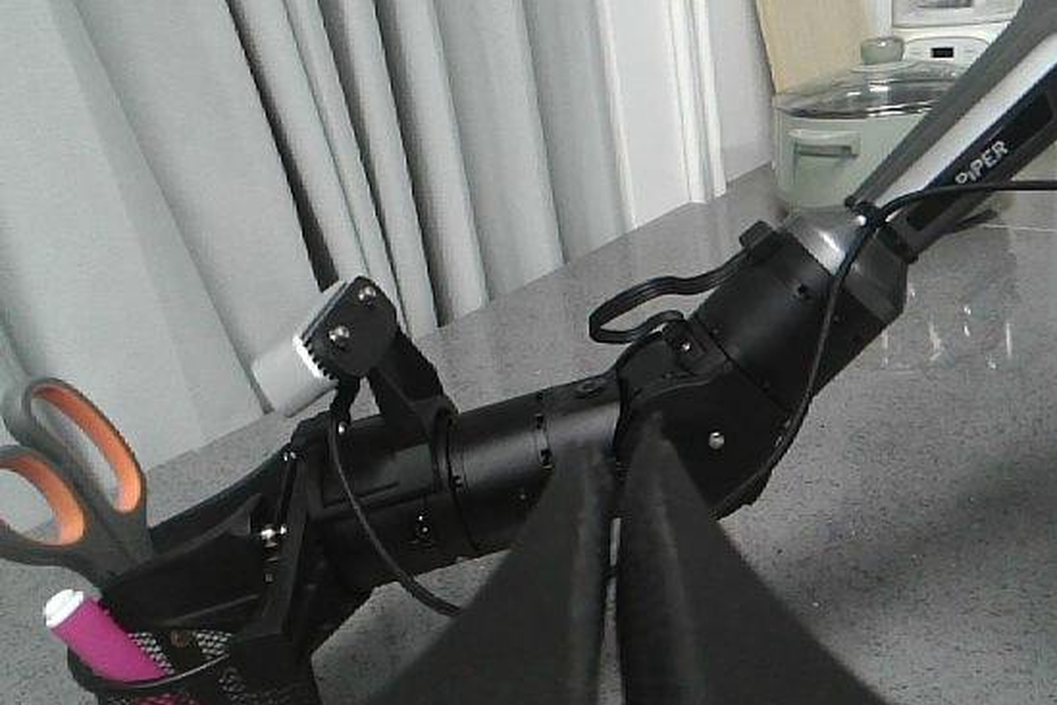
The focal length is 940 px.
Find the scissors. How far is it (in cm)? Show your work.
Location: (101, 538)
Endpoints: (77, 391), (77, 571)
Size in pixels = 571 - 391 = 180 px
Real size ≈ 7.0 cm
Distance = focal length * real size / size in pixels = 940 * 7.0 / 180 = 36.6 cm
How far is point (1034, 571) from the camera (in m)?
0.473
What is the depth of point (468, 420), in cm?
36.9
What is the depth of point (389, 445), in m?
0.361
